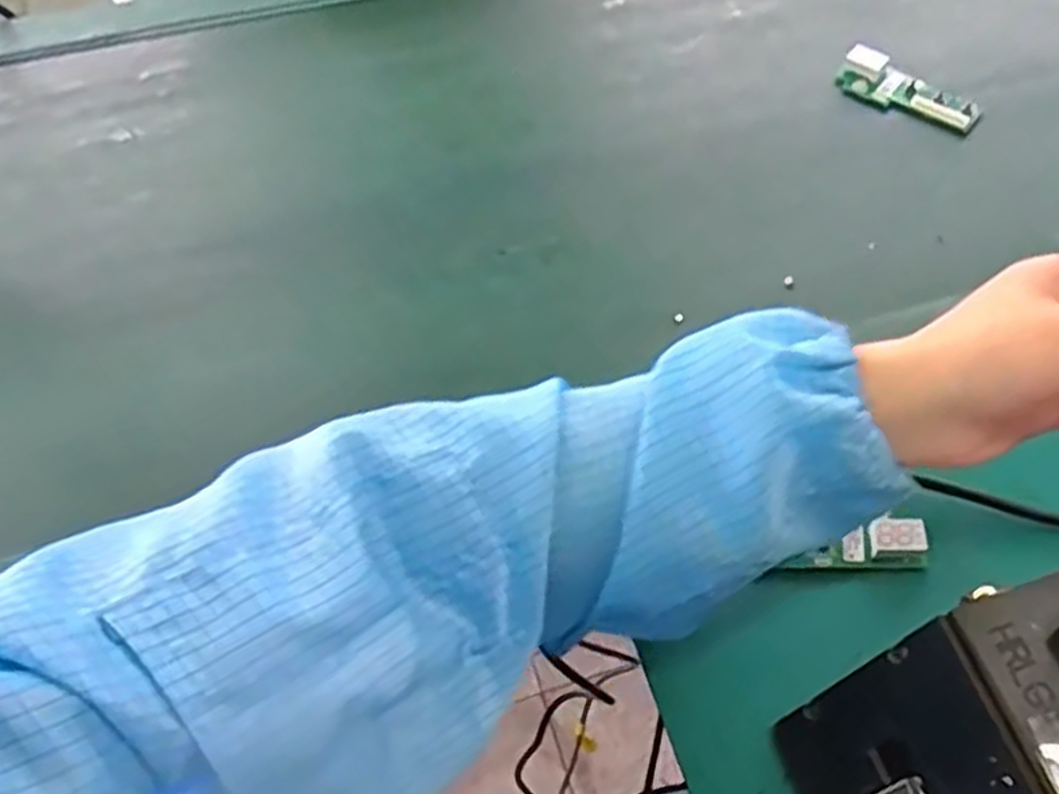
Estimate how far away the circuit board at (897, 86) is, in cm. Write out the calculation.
Edges: (842, 63), (973, 128)
Actual size ≈ 10.1 cm
Size in pixels = √((973 − 842)² + (128 − 63)²) = 146 px
Focal length ≈ 920 px
Depth = focal length × actual size / size in pixels = 920 × 10.1 / 146 = 63.6 cm
